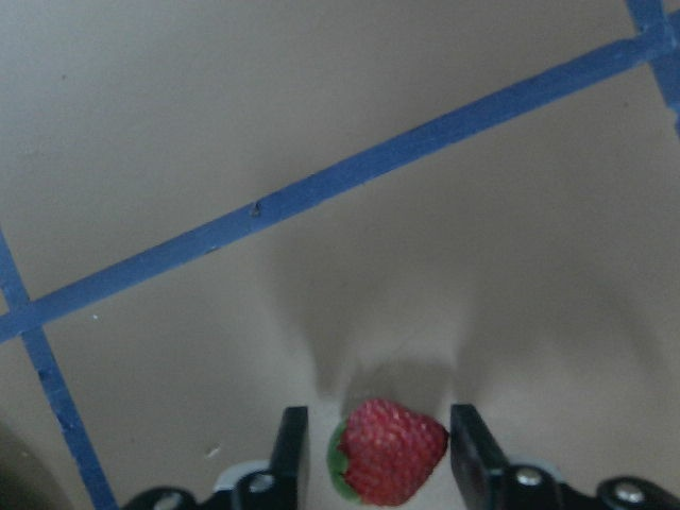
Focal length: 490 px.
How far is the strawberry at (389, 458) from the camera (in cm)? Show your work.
Real size ≈ 3.2 cm
Edge pixels: (334, 435), (428, 474)
Apparent size = √((428 - 334)² + (474 - 435)²) = 102 px
Distance from the camera = focal length × real size / apparent size = 490 × 3.2 / 102 = 15.4 cm
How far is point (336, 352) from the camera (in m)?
0.17
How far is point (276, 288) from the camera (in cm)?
17.3
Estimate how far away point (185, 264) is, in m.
0.18
